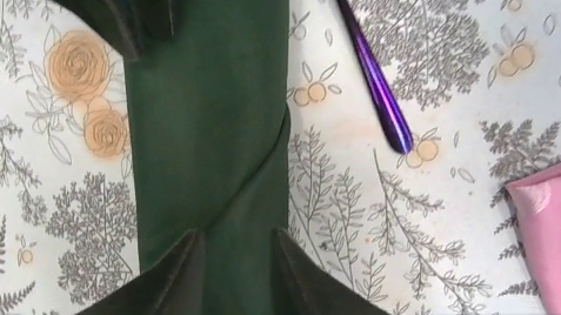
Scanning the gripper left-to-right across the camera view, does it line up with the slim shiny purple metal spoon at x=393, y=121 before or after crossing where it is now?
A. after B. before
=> A
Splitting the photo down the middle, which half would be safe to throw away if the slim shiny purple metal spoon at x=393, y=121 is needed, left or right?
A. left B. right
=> A
